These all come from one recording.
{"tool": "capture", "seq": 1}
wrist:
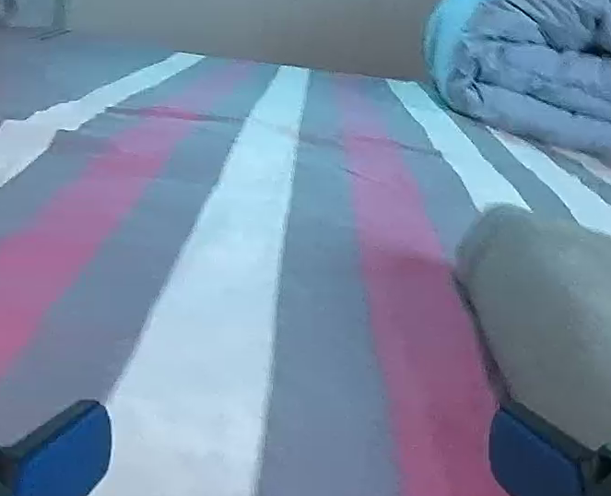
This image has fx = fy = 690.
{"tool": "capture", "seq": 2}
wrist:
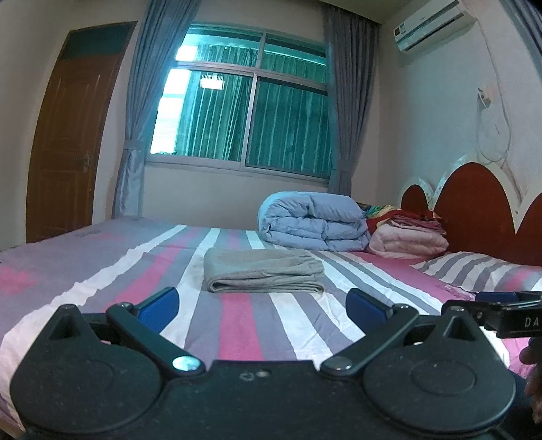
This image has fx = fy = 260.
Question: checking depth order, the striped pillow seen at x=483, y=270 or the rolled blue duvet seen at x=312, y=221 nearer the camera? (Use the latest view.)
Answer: The striped pillow

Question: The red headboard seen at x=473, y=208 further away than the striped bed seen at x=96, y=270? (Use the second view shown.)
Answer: Yes

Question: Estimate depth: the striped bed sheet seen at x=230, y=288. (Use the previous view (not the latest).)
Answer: 33.8 centimeters

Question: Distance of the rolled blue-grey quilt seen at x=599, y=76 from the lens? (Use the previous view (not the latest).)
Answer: 93.5 centimeters

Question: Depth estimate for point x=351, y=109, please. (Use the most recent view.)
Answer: 204.4 centimeters

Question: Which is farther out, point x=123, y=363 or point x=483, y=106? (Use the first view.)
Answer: Point x=483, y=106

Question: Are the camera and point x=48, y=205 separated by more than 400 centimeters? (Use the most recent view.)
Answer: No

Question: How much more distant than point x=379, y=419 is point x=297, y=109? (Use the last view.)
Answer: 208.9 centimeters

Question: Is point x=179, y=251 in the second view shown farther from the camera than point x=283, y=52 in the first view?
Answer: No

